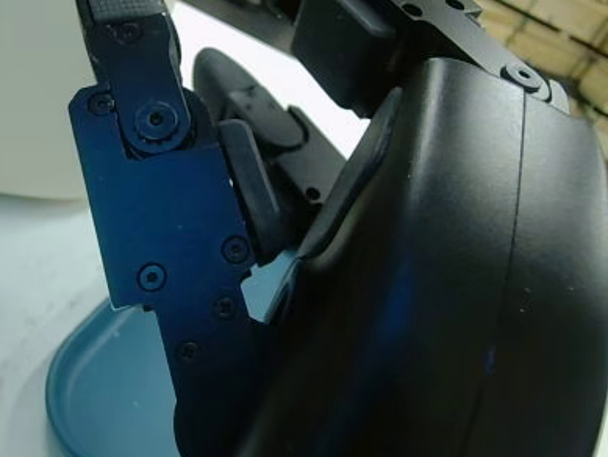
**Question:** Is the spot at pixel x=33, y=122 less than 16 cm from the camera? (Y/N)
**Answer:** N

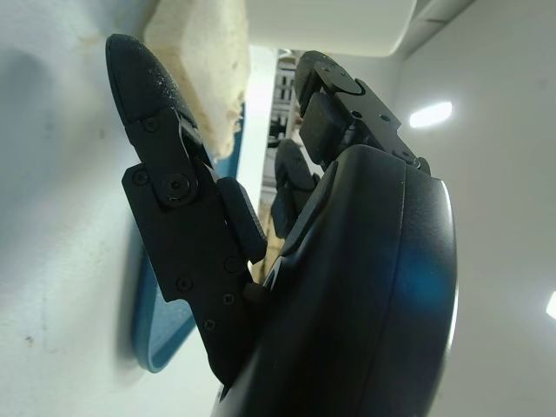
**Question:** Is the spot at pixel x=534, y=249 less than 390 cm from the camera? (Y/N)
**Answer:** Y

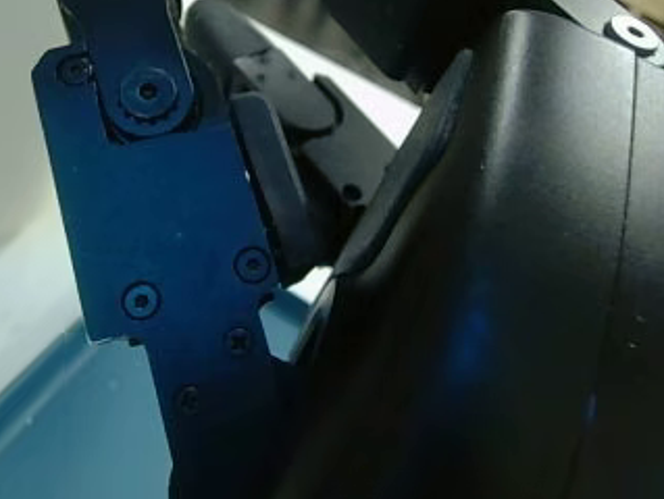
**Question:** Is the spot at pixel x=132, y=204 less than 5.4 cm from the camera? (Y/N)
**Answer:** N

